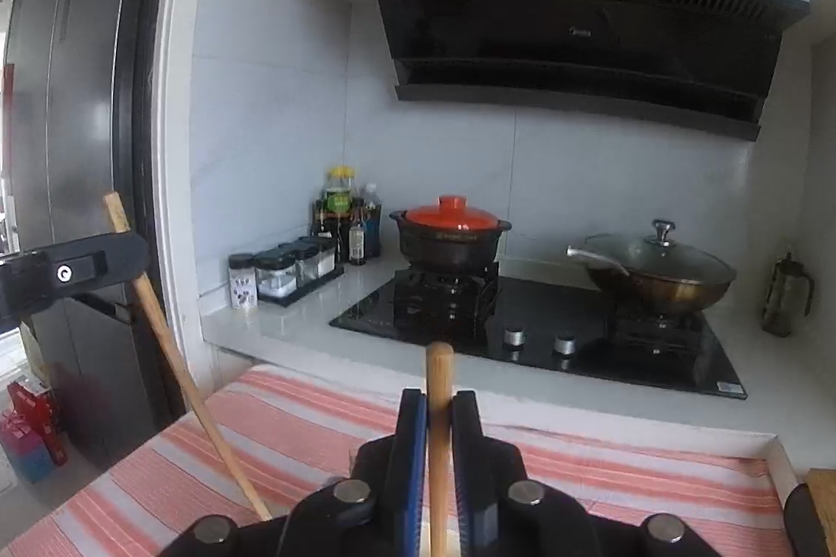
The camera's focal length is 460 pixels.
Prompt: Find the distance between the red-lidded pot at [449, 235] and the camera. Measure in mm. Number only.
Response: 857

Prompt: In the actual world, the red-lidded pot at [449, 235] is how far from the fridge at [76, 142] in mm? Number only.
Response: 892

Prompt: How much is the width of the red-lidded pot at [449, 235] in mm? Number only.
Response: 201

